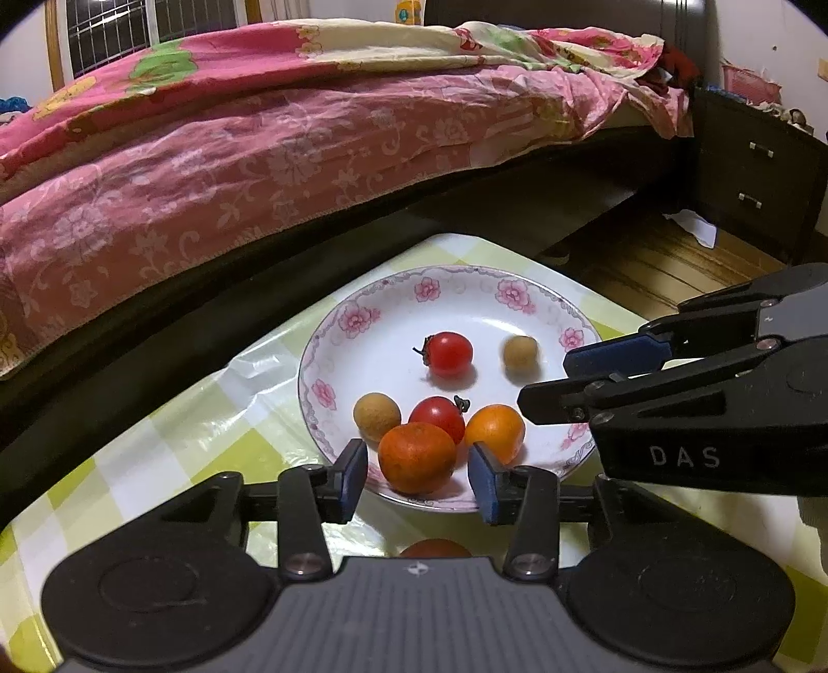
**Question:** Would a ruler show the dark red tomato near [446, 353] as wider than 7 cm?
Options: No | Yes
**Answer:** No

**Question:** Could you estimate how far the white flowered plate is from the camera?
Options: 25 cm | 16 cm
**Answer:** 25 cm

